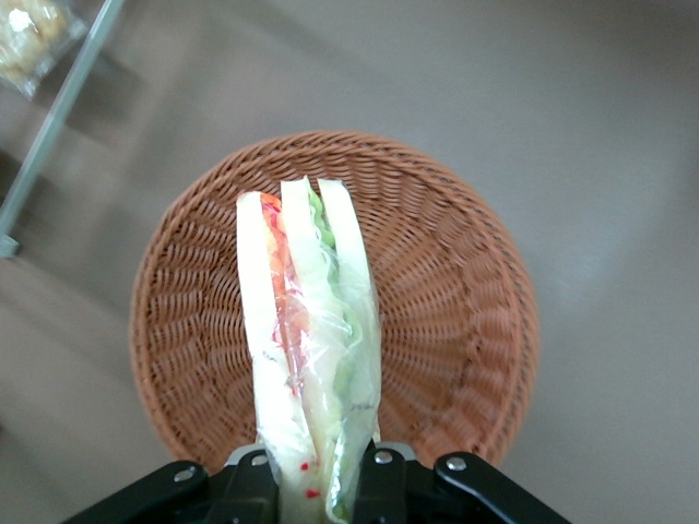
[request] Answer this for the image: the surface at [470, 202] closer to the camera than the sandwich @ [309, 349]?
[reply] no
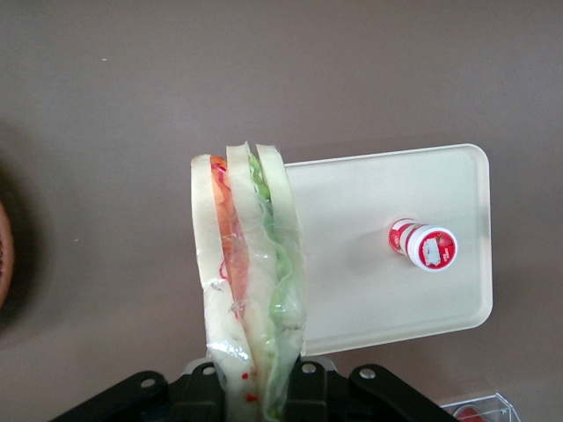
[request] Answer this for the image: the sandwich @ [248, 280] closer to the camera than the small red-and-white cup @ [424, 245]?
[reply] yes
